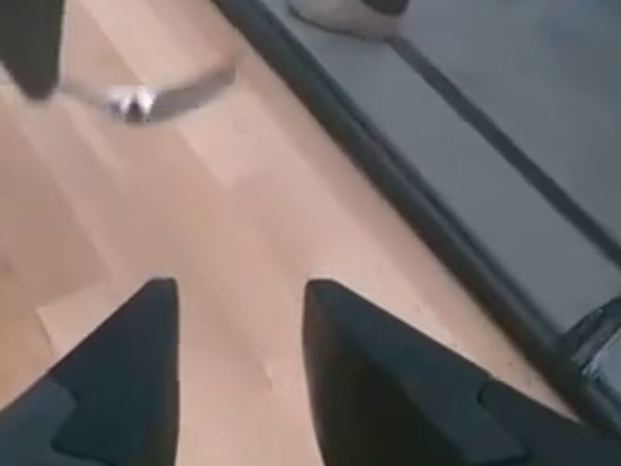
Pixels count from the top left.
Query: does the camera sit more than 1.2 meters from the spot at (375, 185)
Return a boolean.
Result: false
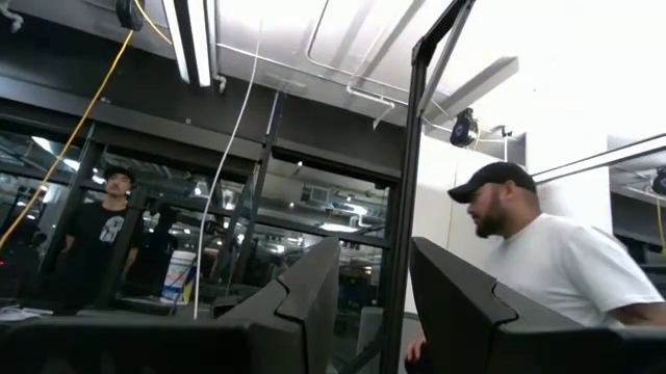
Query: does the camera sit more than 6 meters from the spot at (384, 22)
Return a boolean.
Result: false
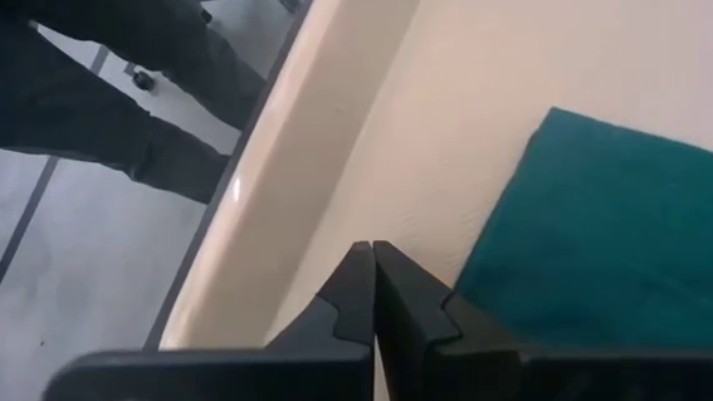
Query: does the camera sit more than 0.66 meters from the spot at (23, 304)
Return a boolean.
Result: true
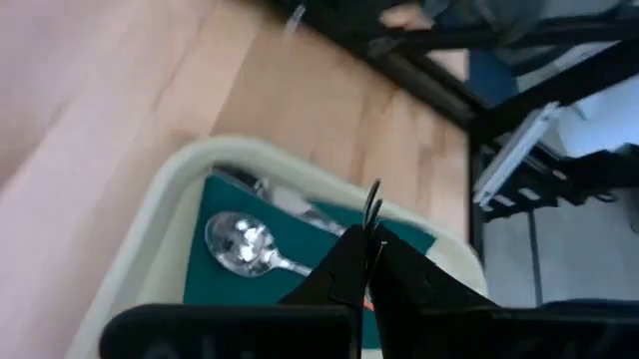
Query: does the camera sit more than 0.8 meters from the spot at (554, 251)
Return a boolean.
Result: true
